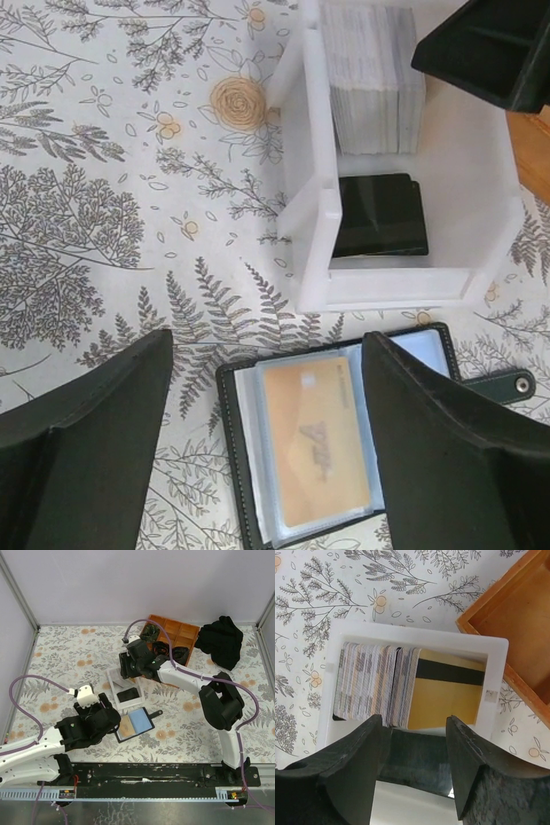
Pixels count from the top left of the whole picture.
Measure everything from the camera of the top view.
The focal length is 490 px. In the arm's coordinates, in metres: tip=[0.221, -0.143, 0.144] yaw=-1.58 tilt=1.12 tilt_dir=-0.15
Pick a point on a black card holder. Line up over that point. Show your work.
Black card holder: at (241, 459)
Spot straight below the gripper: (204, 366)
Offset right in the picture ~ 0.020 m
Offset up in the picture ~ -0.050 m
Picture right, in the arm's axes = (cos(yaw), sin(yaw)) = (cos(-1.58), sin(-1.58)) = (-0.009, -1.000)
Picture up, in the arm's axes = (-sin(yaw), cos(yaw)) = (1.000, -0.009)
Move = offset right * picture right + offset up * picture up = 0.020 * (-0.009, -1.000) + (-0.050) * (1.000, -0.009) = (-0.050, -0.020) m
New position = tip + move = (0.221, -0.143) + (-0.050, -0.020) = (0.171, -0.163) m
Length of the move = sqrt((-0.050)**2 + (-0.020)**2) = 0.054 m
Lined up before the move (within 0.02 m)? 0.054 >= 0.02, so no
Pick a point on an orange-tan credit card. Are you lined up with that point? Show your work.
Orange-tan credit card: at (315, 450)
Spot straight below the gripper: (204, 366)
Offset right in the picture ~ 0.061 m
Offset up in the picture ~ -0.046 m
Picture right, in the arm's axes = (cos(yaw), sin(yaw)) = (cos(-1.58), sin(-1.58)) = (-0.009, -1.000)
Picture up, in the arm's axes = (-sin(yaw), cos(yaw)) = (1.000, -0.009)
Move = offset right * picture right + offset up * picture up = 0.061 * (-0.009, -1.000) + (-0.046) * (1.000, -0.009) = (-0.047, -0.061) m
New position = tip + move = (0.221, -0.143) + (-0.047, -0.061) = (0.174, -0.204) m
Length of the move = sqrt((-0.047)**2 + (-0.061)**2) = 0.077 m
Lined up (within 0.02 m)? 0.077 >= 0.02, so no
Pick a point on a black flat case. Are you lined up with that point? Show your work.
Black flat case: at (378, 213)
Spot straight below the gripper: (204, 366)
Offset right in the picture ~ 0.111 m
Offset up in the picture ~ 0.101 m
Picture right, in the arm's axes = (cos(yaw), sin(yaw)) = (cos(-1.58), sin(-1.58)) = (-0.009, -1.000)
Picture up, in the arm's axes = (-sin(yaw), cos(yaw)) = (1.000, -0.009)
Move = offset right * picture right + offset up * picture up = 0.111 * (-0.009, -1.000) + 0.101 * (1.000, -0.009) = (0.100, -0.112) m
New position = tip + move = (0.221, -0.143) + (0.100, -0.112) = (0.321, -0.255) m
Length of the move = sqrt(0.100**2 + (-0.112)**2) = 0.150 m
Lined up (within 0.02 m)? 0.150 >= 0.02, so no
